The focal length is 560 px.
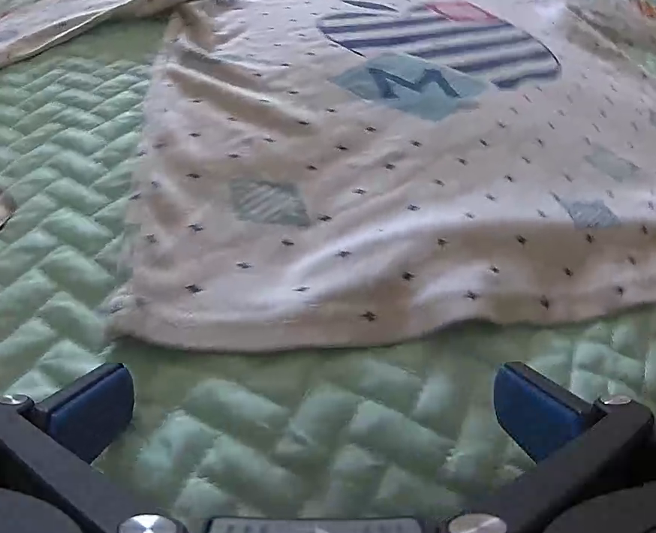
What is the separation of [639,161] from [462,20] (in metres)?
0.190

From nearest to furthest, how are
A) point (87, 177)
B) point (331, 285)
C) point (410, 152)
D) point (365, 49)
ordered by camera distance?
point (331, 285), point (87, 177), point (410, 152), point (365, 49)

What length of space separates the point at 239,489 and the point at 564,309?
13.3 centimetres

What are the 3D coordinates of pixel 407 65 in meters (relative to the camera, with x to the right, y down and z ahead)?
(0.049, -0.120, 0.322)

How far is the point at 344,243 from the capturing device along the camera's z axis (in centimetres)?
20.9

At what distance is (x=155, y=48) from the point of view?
0.318m

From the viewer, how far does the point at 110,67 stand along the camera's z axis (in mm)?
297

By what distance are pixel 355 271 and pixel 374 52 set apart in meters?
0.190

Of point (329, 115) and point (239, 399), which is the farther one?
point (329, 115)

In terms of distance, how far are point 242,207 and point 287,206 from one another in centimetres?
1.8

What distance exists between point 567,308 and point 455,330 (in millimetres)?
48

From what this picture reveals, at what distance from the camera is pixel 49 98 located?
0.269m

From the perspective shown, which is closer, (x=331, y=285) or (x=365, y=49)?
(x=331, y=285)

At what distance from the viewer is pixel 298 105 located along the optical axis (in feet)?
0.896

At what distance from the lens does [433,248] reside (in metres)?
0.211

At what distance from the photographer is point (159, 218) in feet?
0.660

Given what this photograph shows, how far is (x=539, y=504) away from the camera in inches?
2.63

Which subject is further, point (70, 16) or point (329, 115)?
point (70, 16)

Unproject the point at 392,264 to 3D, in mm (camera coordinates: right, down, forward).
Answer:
(23, -1, 202)

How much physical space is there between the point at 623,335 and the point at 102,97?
274 millimetres

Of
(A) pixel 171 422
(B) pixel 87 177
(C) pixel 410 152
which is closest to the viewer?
(A) pixel 171 422

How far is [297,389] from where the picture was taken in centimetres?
16.7

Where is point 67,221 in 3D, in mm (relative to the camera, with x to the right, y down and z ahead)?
(-102, -17, 203)
